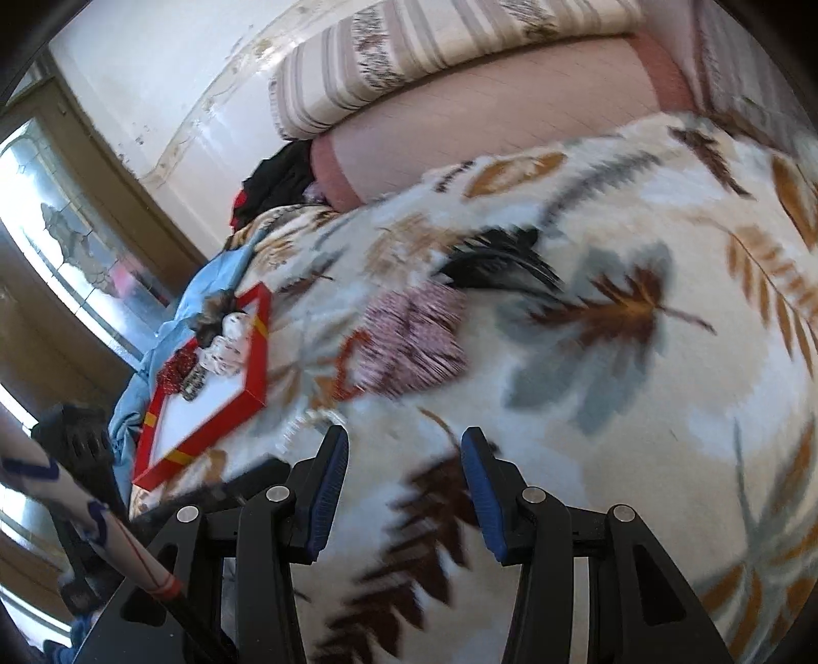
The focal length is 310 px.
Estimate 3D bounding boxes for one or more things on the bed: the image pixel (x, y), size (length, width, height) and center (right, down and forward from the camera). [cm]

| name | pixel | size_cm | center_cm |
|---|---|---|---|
| pink scrunchie | [412, 346] | [7.8, 7.4, 2.5] | [0.2, 0.5, 22.0] |

